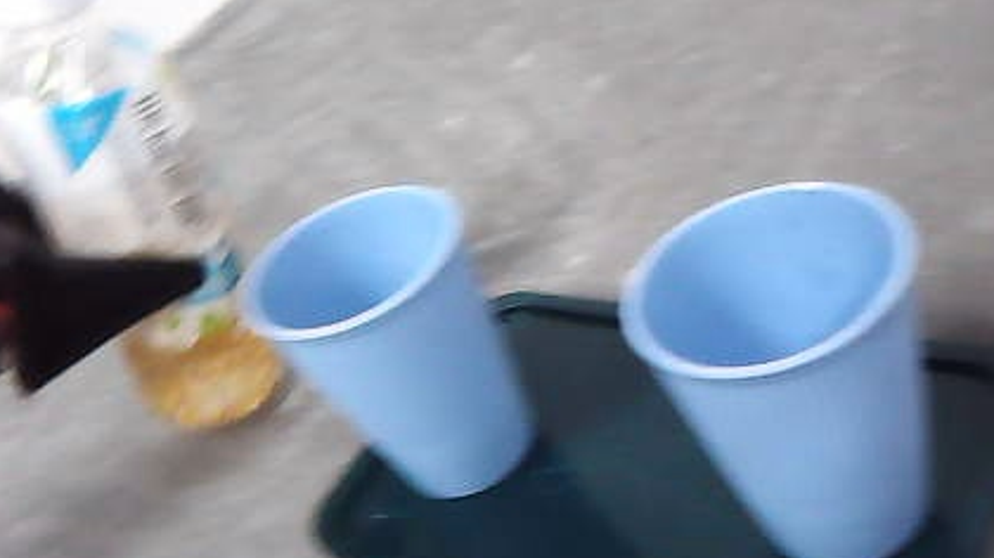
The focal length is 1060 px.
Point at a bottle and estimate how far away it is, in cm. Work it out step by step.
Pixel: (93, 121)
Edge pixels: (45, 219), (191, 152)
Size in pixels = sqrt((191 - 45)**2 + (219 - 152)**2) = 161 px
Physical size ~ 6.1 cm
Distance = focal length * physical size / size in pixels = 1060 * 6.1 / 161 = 40.2 cm
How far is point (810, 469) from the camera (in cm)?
30.6
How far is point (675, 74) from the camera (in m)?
0.619
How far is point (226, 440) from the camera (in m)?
0.516
